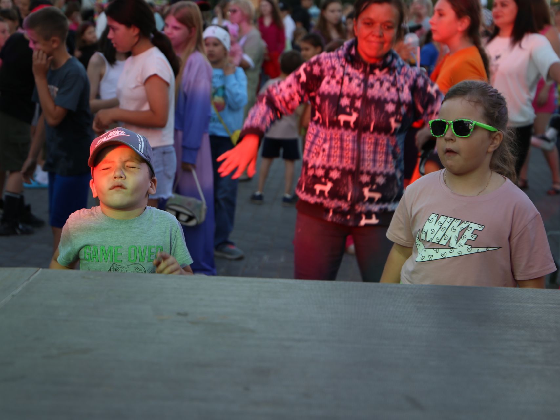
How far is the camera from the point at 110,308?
1.21 meters

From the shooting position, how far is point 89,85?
15.5ft

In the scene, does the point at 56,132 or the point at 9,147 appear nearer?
the point at 56,132

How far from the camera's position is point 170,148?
4350 millimetres

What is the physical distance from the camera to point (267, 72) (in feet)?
38.7

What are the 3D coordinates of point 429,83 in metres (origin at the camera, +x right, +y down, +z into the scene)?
(0.68, -0.57, 3.15)

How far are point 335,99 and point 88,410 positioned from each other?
7.75 feet

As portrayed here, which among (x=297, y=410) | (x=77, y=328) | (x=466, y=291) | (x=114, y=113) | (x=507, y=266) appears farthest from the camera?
(x=114, y=113)

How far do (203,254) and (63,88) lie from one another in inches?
59.0

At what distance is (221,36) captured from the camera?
18.9 feet

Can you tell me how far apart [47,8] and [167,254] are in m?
3.14

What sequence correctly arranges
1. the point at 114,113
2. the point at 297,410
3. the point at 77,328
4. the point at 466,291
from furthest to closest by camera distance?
the point at 114,113
the point at 466,291
the point at 77,328
the point at 297,410

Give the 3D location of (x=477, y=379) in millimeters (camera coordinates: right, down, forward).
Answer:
(284, 244, 999)

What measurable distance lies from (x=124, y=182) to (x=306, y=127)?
4615 mm

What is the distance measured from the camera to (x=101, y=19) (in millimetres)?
8549

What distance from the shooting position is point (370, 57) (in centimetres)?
303

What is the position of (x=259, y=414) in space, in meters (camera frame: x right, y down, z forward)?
(-0.03, 0.26, 0.88)

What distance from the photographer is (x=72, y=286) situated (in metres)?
1.32

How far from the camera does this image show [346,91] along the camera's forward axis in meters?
3.06

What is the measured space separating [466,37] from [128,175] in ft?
7.48

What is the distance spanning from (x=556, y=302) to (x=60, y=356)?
0.92 m

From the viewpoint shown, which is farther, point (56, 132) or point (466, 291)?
point (56, 132)

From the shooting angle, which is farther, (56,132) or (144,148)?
(56,132)
